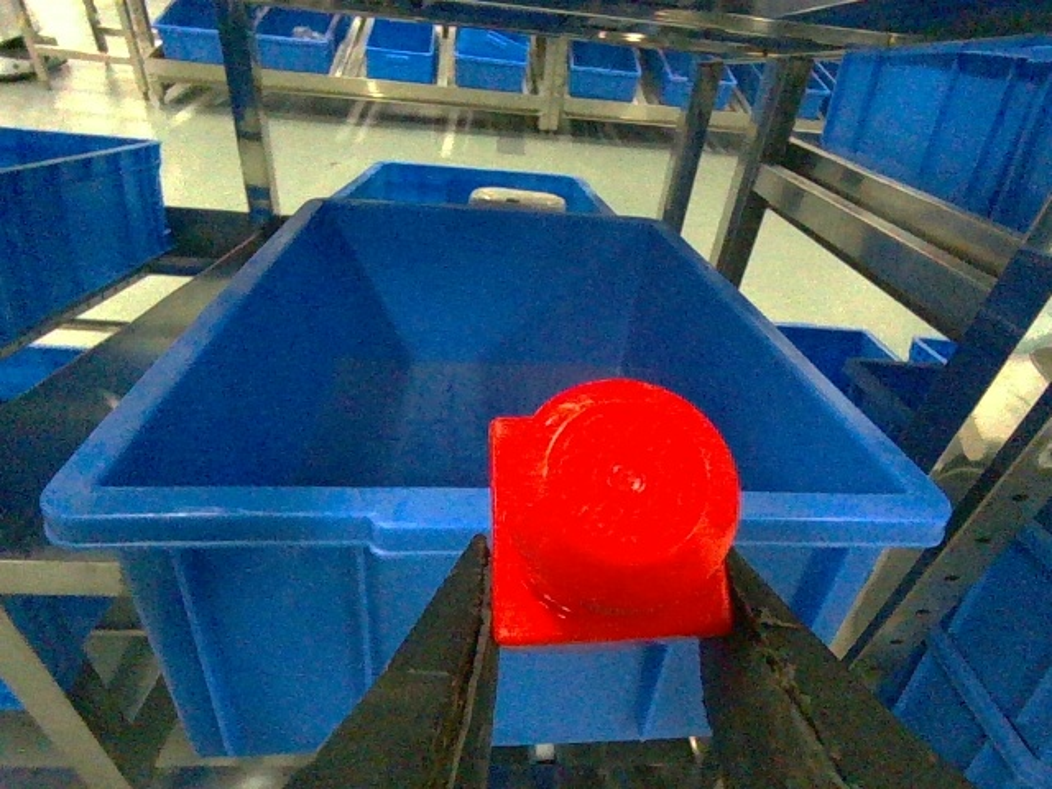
the red block - width:
0.029 m
the red block camera distance:
0.072 m
